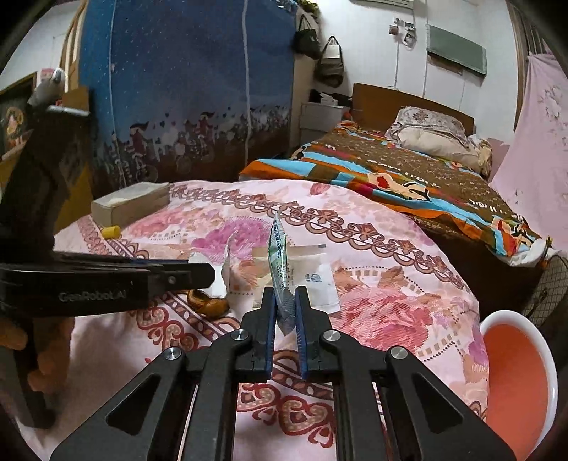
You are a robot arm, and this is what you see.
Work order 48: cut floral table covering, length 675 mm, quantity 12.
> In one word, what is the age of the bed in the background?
Unknown
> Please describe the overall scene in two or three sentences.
A black gripper reaches over a table covered with a pink floral cloth, on which a few small items rest. Behind the table stands a bed with a multicoloured patterned cover and a pillow, next to a blue surface and a white wall. A second black device, held by a hand, is visible at the left.
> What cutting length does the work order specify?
675 mm
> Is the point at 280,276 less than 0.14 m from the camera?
yes
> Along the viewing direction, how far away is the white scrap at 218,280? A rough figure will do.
0.17 m
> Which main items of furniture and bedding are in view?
Table, bed, pillow, bedcover, chair
